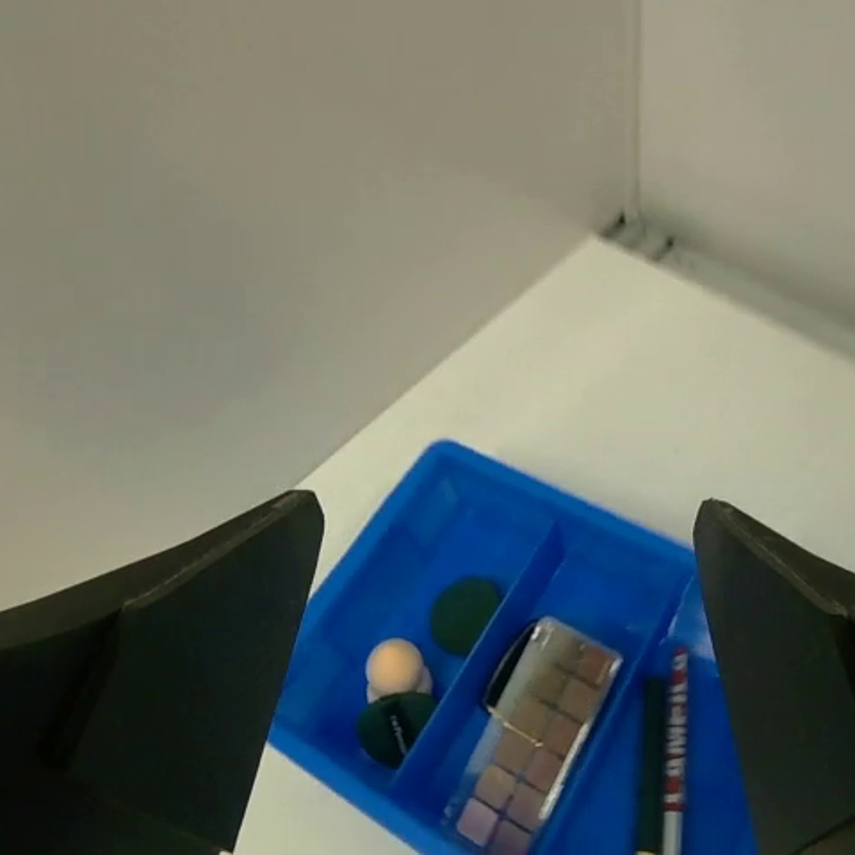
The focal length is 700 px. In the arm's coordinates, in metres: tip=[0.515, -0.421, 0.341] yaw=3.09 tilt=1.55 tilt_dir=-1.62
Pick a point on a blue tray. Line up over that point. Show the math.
Blue tray: at (465, 515)
Going straight down, the gripper lands at: (575, 789)
Error right in the image ≈ -0.075 m
Error up in the image ≈ 0.185 m
Image right, in the arm's axes = (cos(yaw), sin(yaw)) = (cos(3.09), sin(3.09)) = (-0.999, 0.052)
Image up, in the arm's axes = (-sin(yaw), cos(yaw)) = (-0.052, -0.999)
Move = error right * image right + error up * image up = -0.075 * (-0.999, 0.052) + 0.185 * (-0.052, -0.999) = (0.065, -0.189) m
Goal = tip + move = (0.515, -0.421) + (0.065, -0.189) = (0.580, -0.610) m
Distance to move = sqrt(0.065^2 + (-0.189)^2) = 0.200 m
Lined up to begin with (within 0.02 m)? 0.200 >= 0.02, so no
